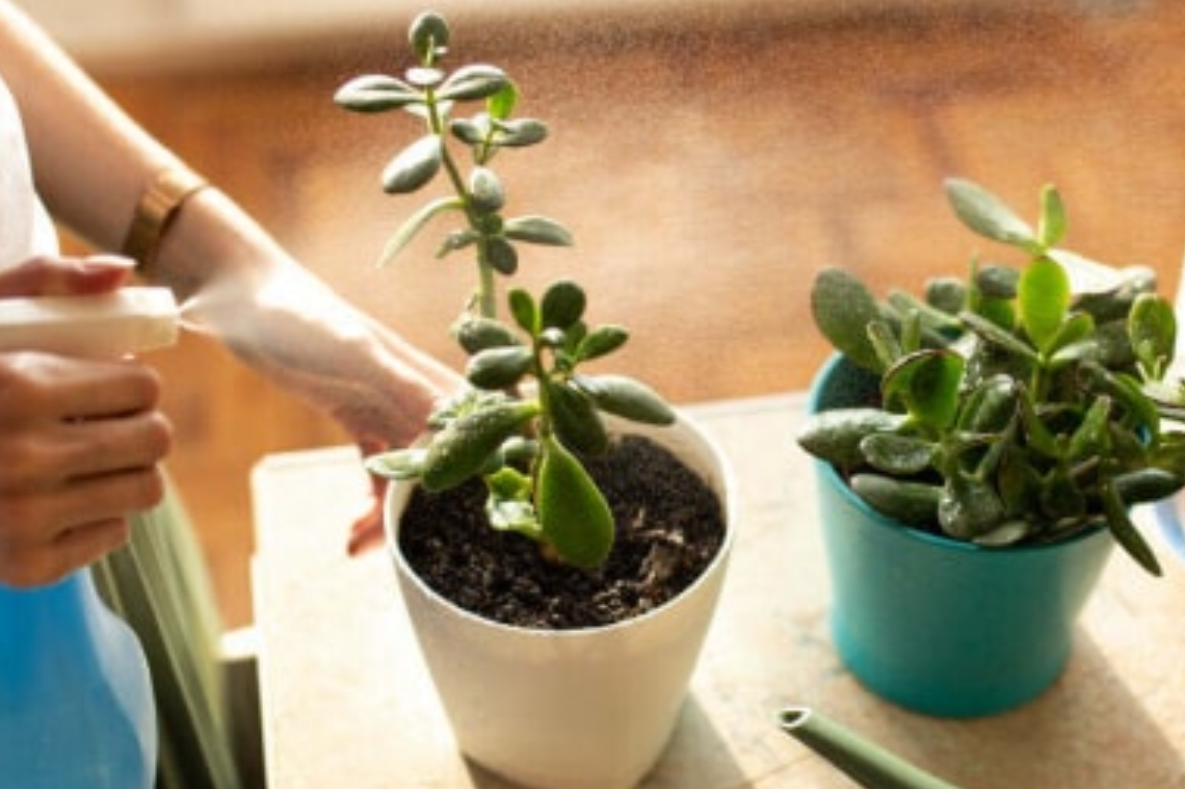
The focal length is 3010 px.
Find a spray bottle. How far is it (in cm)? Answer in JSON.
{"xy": [32, 668], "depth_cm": 110.9}
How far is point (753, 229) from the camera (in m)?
1.420
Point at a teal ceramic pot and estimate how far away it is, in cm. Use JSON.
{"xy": [943, 597], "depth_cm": 121.4}
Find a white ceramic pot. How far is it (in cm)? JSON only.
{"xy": [569, 672], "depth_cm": 116.3}
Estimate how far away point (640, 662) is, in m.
1.173
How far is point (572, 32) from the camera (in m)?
1.287
